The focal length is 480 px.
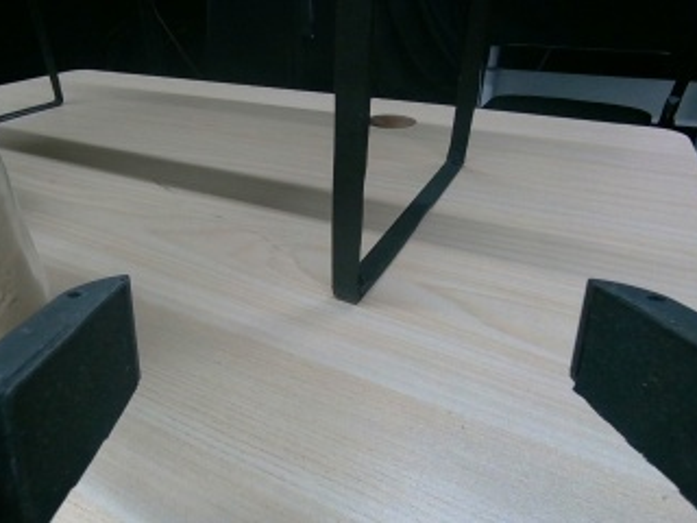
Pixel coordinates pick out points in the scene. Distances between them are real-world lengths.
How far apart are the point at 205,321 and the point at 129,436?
40 mm

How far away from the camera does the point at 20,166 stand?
0.233 m

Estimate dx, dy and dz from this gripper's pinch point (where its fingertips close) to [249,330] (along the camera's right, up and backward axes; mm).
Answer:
(-26, -12, -15)

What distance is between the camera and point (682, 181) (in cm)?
22.8

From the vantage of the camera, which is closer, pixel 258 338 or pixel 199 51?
pixel 258 338

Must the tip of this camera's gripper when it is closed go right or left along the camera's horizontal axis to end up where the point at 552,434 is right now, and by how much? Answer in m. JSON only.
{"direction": "right", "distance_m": 0.043}

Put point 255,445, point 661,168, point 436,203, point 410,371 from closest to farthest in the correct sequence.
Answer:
point 255,445
point 410,371
point 436,203
point 661,168

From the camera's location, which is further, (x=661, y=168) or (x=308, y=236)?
(x=661, y=168)

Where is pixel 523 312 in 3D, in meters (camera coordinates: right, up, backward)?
(0.049, -0.014, -0.138)

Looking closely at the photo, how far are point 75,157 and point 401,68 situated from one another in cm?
171.0

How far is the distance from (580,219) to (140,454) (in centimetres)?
17.4

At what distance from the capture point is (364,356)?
120 mm

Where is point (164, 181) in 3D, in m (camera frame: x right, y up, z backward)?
(-0.087, 0.037, -0.216)

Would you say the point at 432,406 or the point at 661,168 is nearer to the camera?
the point at 432,406

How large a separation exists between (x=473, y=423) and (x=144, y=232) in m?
0.134

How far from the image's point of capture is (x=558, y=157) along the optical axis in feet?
0.832

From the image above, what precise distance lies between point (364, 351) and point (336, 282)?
24mm

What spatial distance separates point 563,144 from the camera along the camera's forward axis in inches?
10.74

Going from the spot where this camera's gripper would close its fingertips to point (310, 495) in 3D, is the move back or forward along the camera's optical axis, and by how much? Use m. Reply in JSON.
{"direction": "back", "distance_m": 0.026}

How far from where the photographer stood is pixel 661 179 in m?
0.230

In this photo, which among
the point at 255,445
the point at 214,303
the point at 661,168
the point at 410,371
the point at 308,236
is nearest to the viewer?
the point at 255,445

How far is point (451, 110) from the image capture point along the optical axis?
0.339 m

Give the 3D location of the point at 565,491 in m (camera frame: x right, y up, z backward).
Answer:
(0.040, -0.043, -0.091)

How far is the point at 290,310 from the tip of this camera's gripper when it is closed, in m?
0.029

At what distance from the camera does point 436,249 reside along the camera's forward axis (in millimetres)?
169

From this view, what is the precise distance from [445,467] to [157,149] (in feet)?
0.758

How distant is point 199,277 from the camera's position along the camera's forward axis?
148 mm
